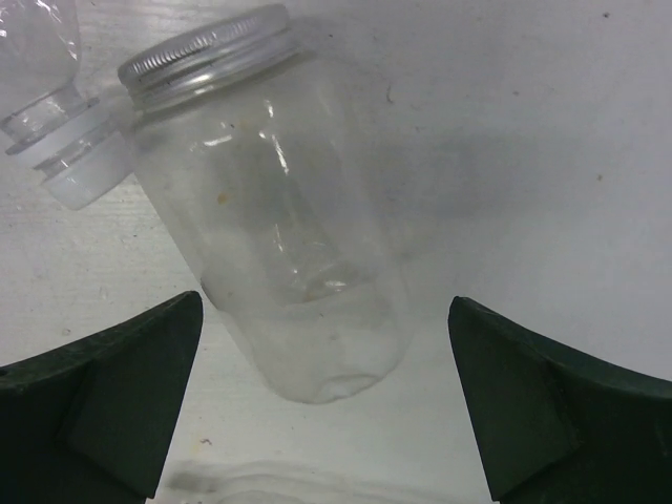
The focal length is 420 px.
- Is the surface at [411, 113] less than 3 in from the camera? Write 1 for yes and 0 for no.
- 0
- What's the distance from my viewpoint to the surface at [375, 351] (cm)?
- Around 22.4 cm.
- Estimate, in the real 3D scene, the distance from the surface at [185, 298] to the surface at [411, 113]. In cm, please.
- Best guess: 11.3 cm.
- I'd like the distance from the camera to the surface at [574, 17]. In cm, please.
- Approximately 15.8 cm.
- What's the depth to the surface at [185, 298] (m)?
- The camera is 0.133 m from the surface at [185, 298].
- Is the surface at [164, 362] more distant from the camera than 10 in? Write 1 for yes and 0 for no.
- 0
